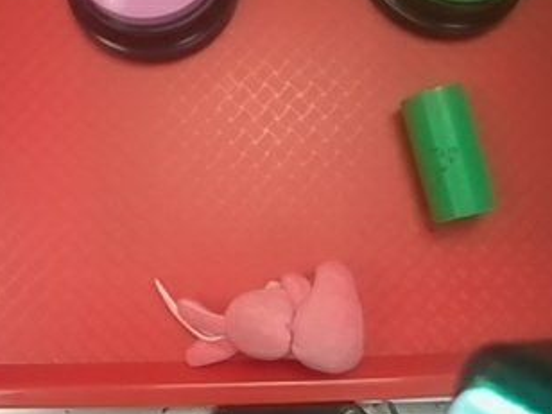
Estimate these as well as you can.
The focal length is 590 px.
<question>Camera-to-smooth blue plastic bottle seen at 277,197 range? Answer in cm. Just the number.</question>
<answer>can't see any smooth blue plastic bottle</answer>
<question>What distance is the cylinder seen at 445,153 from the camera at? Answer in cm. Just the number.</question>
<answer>28.6</answer>
